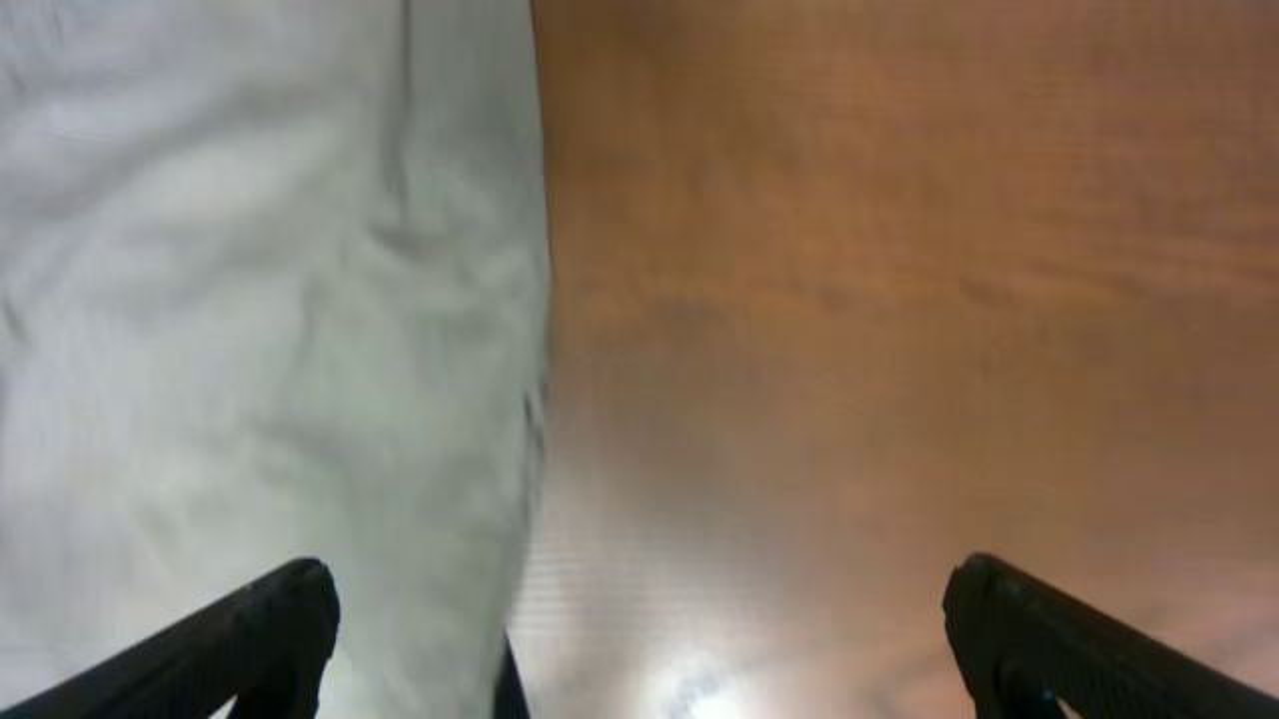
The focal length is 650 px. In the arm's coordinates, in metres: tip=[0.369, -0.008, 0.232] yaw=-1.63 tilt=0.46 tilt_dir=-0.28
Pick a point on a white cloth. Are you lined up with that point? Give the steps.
White cloth: at (272, 216)
Spot straight below the gripper: (592, 422)
Gap right in the image: about -0.141 m
Gap up in the image: about 0.094 m
Image right, in the arm's axes = (cos(yaw), sin(yaw)) = (cos(-1.63), sin(-1.63)) = (-0.059, -0.998)
Image up, in the arm's axes = (-sin(yaw), cos(yaw)) = (0.998, -0.059)
Move = gap right * image right + gap up * image up = -0.141 * (-0.059, -0.998) + 0.094 * (0.998, -0.059) = (0.102, 0.135) m
Target = tip + move = (0.369, -0.008) + (0.102, 0.135) = (0.471, 0.127) m
Distance to move = sqrt(0.102^2 + 0.135^2) = 0.169 m
Lined up (within 0.02 m)? 0.169 >= 0.02, so no
